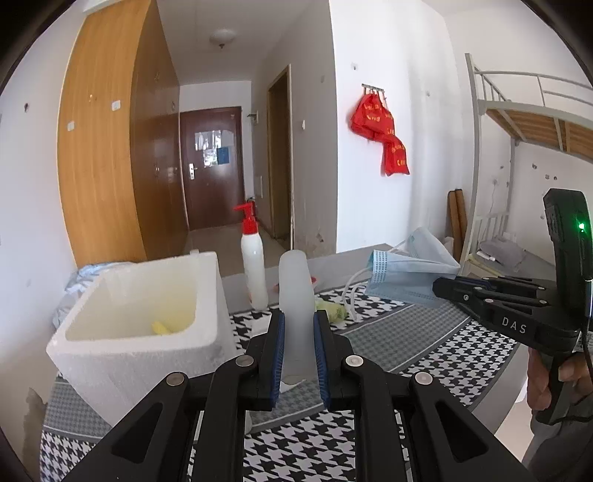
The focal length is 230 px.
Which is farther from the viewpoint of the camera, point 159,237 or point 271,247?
point 271,247

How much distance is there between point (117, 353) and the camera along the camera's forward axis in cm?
11.4

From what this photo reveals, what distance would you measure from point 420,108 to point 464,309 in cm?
183.7

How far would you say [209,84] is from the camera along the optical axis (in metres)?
2.747

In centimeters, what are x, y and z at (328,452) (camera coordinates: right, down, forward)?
(3.3, 21.1, 18.0)

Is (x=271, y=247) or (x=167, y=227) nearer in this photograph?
(x=167, y=227)

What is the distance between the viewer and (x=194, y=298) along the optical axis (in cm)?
27.9

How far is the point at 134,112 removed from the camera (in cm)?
91.6

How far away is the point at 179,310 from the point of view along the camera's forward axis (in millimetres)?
278

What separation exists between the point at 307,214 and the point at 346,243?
506 millimetres

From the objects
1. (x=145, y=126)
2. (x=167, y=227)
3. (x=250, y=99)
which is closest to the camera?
(x=145, y=126)

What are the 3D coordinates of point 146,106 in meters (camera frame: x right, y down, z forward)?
(-1.128, -1.130, 1.131)

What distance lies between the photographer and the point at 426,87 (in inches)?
53.15

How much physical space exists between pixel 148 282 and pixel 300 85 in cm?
199.4

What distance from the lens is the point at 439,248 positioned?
20.8cm

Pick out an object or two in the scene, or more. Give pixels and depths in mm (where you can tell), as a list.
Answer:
- white foam box [130,367]: 121 mm
- mask [404,274]: 189 mm
- greenish wad [332,310]

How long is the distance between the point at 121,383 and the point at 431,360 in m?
0.390

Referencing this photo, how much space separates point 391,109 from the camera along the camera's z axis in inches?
52.25
